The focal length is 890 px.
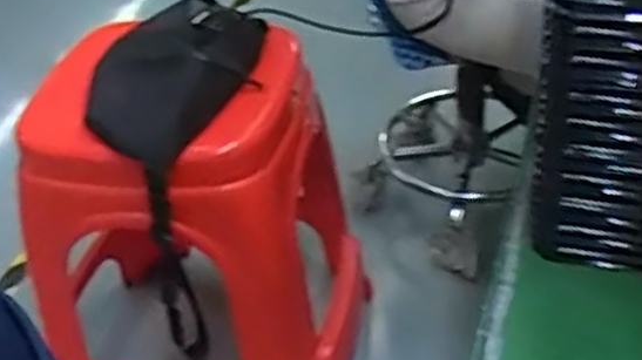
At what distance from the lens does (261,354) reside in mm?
1059

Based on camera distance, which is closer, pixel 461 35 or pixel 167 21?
pixel 167 21

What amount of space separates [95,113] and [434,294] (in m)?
0.70

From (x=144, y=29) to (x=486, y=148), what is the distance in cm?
73.2

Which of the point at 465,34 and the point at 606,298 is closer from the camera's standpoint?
the point at 606,298

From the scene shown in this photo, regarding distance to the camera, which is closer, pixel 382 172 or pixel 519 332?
pixel 519 332

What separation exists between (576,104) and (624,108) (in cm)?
1.8

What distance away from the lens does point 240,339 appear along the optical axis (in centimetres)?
105.5

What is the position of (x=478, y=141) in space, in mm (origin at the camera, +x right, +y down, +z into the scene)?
(280, -69, 1578)

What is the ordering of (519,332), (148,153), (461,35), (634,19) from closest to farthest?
(634,19), (519,332), (148,153), (461,35)

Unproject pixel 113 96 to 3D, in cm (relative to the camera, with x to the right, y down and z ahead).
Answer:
(-22.0, -8.9, 96.5)

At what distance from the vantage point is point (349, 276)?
1.24m

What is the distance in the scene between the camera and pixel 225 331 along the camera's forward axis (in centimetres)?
105.8

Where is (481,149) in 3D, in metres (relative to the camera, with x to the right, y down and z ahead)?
(0.281, -0.053, 1.546)

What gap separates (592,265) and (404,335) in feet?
3.63

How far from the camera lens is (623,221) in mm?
364

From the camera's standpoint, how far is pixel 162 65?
0.99m

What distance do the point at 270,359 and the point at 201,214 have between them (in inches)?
8.19

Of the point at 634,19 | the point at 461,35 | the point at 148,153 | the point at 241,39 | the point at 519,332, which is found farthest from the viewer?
the point at 461,35

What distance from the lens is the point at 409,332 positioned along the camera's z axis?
57.65 inches

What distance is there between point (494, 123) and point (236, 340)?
732 mm

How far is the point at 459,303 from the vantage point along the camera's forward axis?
1.43 meters

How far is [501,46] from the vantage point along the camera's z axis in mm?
1118
